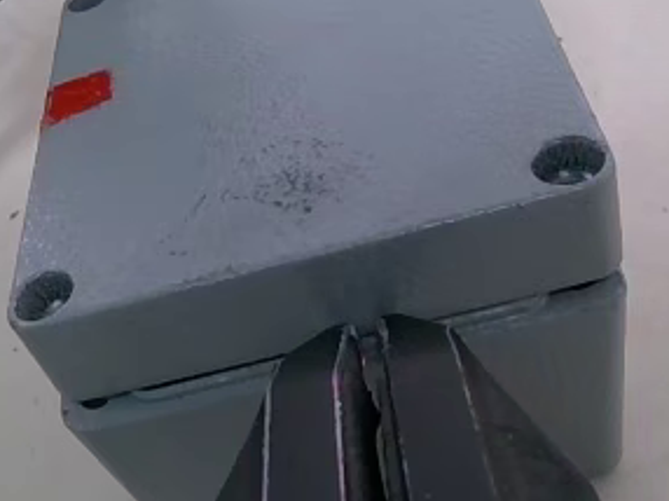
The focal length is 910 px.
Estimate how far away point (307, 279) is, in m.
0.097
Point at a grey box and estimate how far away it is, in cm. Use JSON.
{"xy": [330, 122], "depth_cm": 10.9}
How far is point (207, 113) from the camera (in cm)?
11.5
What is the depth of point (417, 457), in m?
0.072
